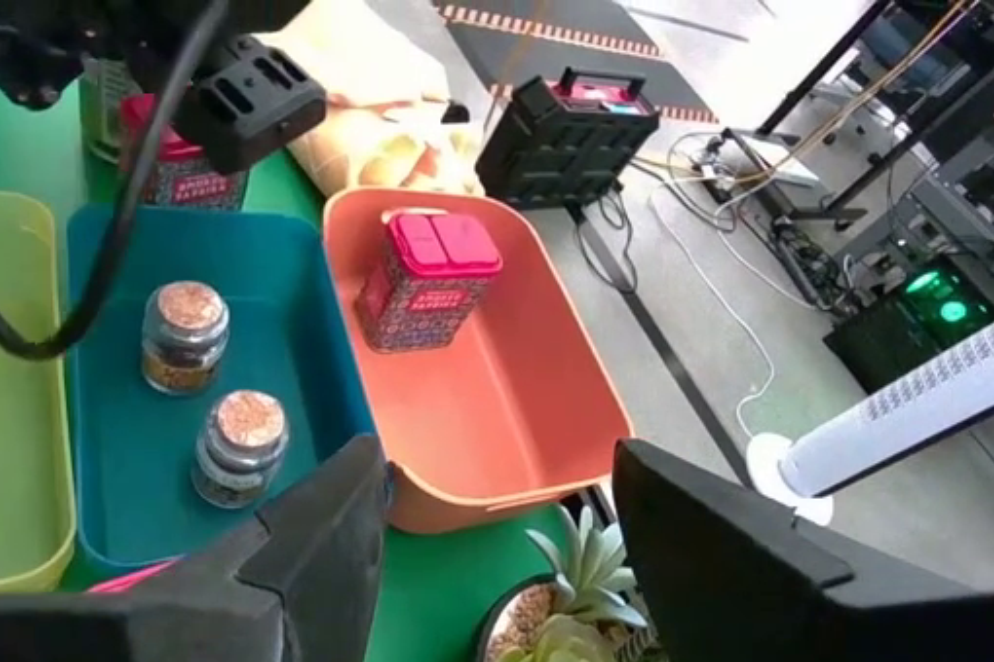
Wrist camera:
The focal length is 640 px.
Q1. How wide must the gripper open to fit around the tiny shaker jar at [188, 310] (centimetres)? Roughly is fine.
A1. 4 centimetres

Q2. How far is it from the blue tray at [252, 254] over to the potted succulent at [560, 624] (centimetres)? Roughly is fine.
A2. 26 centimetres

Q3. What distance is the tiny shaker jar at [188, 310] from the camera at (centimetres)? Roughly is fine.
A3. 30 centimetres

